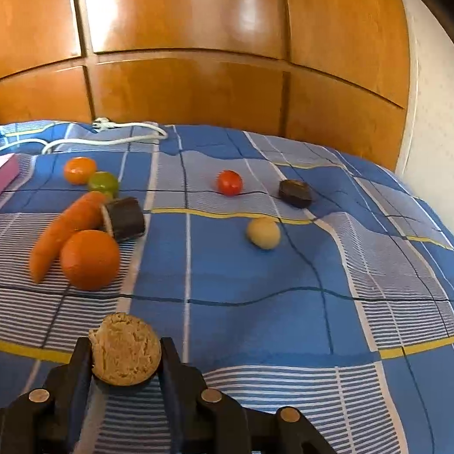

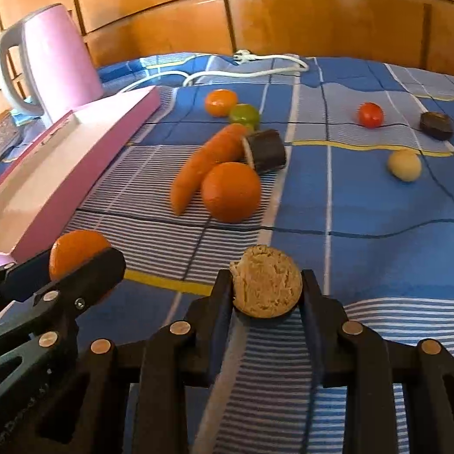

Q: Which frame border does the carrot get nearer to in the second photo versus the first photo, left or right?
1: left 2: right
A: 2: right
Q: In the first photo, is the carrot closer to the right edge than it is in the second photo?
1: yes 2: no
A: 2: no
